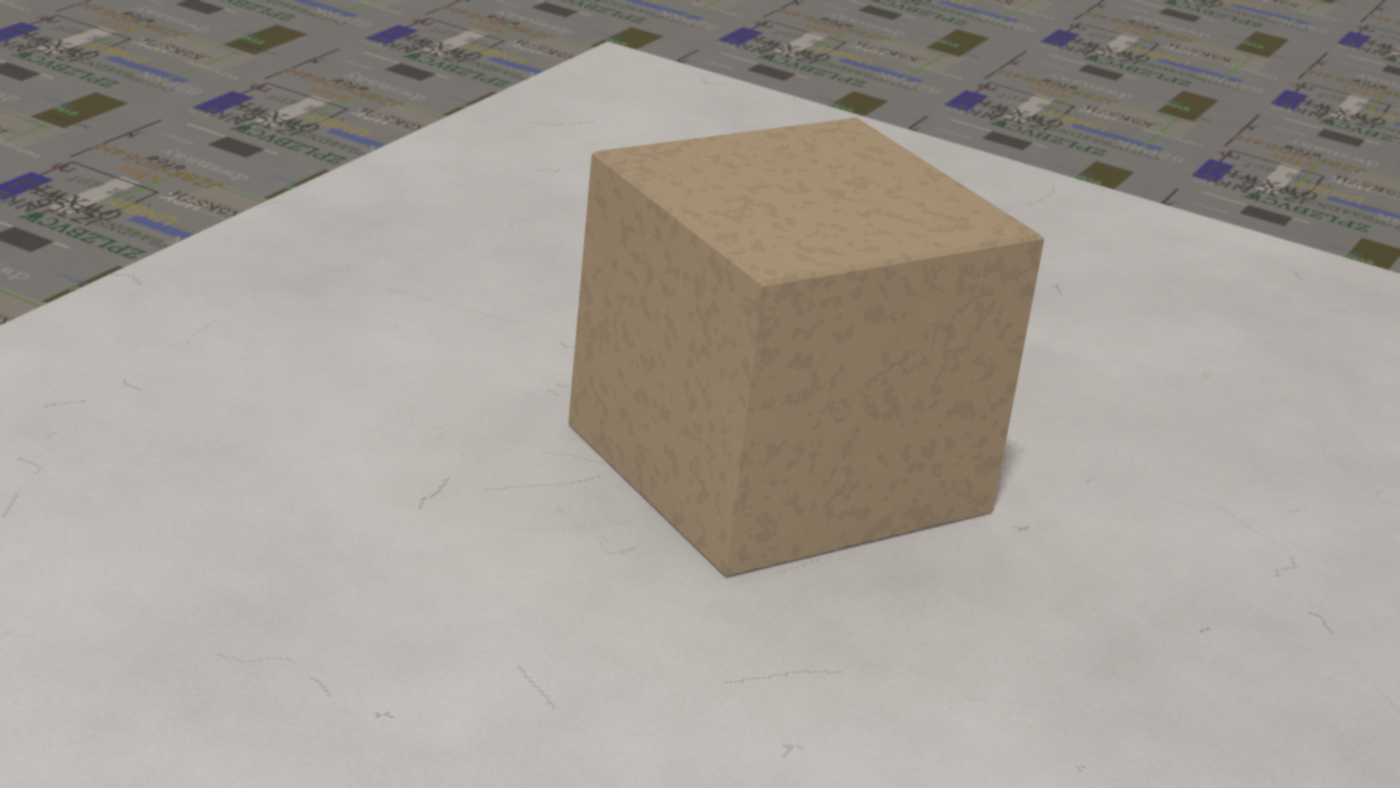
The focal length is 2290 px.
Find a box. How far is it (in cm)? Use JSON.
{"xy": [798, 337], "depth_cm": 41.9}
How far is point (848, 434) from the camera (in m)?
0.437
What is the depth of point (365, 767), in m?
0.376
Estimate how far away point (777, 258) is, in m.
0.418
